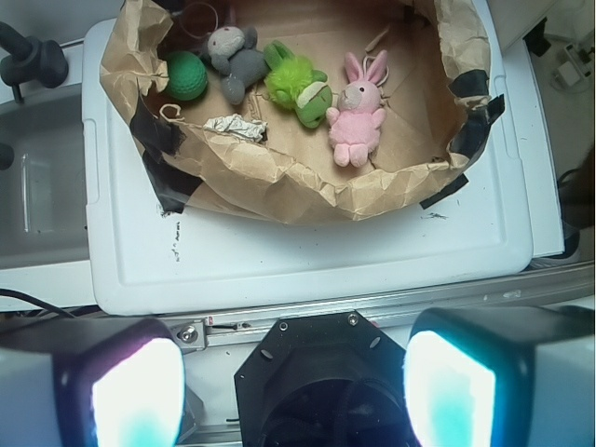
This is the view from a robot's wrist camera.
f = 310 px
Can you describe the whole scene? A brown paper enclosure with black tape on it sits on a white plastic lid or tray, with a grey plush, a green plush, a pink bunny, a green ball and a crumpled silvery piece inside. A grey basin is at the left, and a metal rail runs below the white surface. At the bottom edge are a black mechanical part and two gripper fingers with a bright bluish glow.
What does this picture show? It shows a robot gripper's view of a brown paper bin, patched with black tape, holding a few small plush toys, a green ball and a crumpled silvery wad on a white surface.
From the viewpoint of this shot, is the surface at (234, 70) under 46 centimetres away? yes
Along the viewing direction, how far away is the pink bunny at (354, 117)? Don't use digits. twenty-five centimetres
